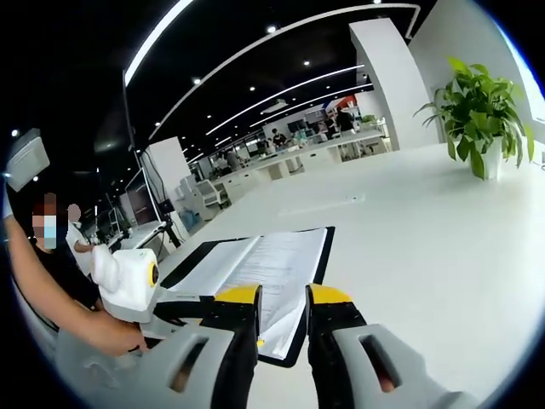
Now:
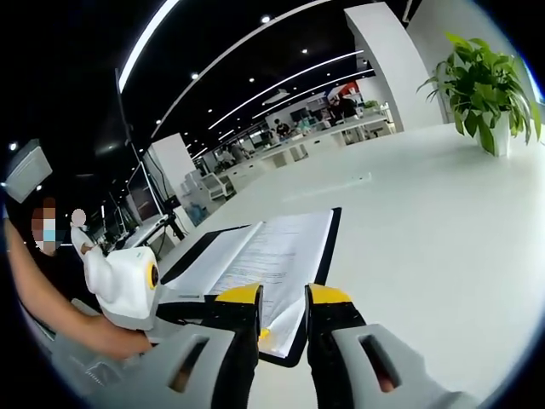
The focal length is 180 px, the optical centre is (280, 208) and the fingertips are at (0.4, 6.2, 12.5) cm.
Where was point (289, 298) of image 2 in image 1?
[287, 307]
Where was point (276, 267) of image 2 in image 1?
[274, 279]
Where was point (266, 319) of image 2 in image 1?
[264, 324]
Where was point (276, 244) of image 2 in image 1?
[273, 258]
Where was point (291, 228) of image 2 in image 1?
[288, 244]
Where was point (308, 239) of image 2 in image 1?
[304, 256]
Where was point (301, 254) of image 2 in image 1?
[297, 269]
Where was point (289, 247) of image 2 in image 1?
[286, 262]
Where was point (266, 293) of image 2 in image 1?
[265, 301]
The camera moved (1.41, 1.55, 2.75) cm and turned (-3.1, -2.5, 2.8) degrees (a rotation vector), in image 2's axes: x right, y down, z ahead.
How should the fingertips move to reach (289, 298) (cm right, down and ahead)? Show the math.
In image 1: (287, 307)
Lens distortion: noticeable, but triangulation still works here
Without the rotation = (287, 307) rotated by (3.1, 2.5, -2.8) degrees = (299, 294)
Parallax in x = 299 - 289 = 10 px
Pixels from centre = 299 - 280 = 19 px
Depth = (focal length * move right - pixels from centre * move ahead) / parallax = (180 * 1.41 - 19 * 2.75) / 10 = (253.8 - 52.25) / 10 = 201.55 / 10 = 20.2 cm
Right of the camera: about 1.1 cm
Down from the camera: about 11.1 cm
Offset = (right, down, depth) - fingertips = (1.1, 11.1, 20.2) - (0.4, 6.2, 12.5) = (0.7, 4.9, 7.7) cm
If I closed now, would that point be between the fingertips? no
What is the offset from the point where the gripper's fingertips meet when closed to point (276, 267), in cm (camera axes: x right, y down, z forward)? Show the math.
In image 1: (274, 279)
Lens distortion: small
Without the rotation = (274, 279) rotated by (3.1, 2.5, -2.8) degrees = (285, 268)
Parallax in x = 285 - 276 = 9 px, too small to triangulate
Depth: about 27.6 cm
Right of the camera: about -0.6 cm
Down from the camera: about 9.4 cm
Offset = (right, down, depth) - fingertips = (-0.6, 9.4, 27.6) - (0.4, 6.2, 12.5) = (-1.0, 3.2, 15.1) cm
If I closed now, would that point be between the fingertips? no
